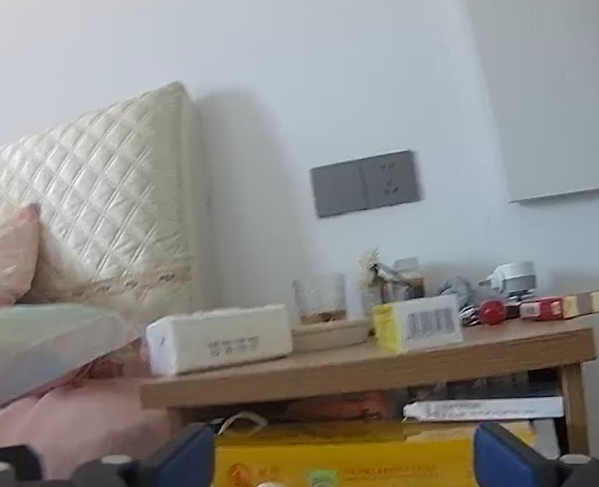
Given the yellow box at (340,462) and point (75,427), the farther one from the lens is point (75,427).
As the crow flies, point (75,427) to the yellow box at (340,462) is 296 mm.
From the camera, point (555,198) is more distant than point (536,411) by 439 mm.
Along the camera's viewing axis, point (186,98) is 987 mm out.
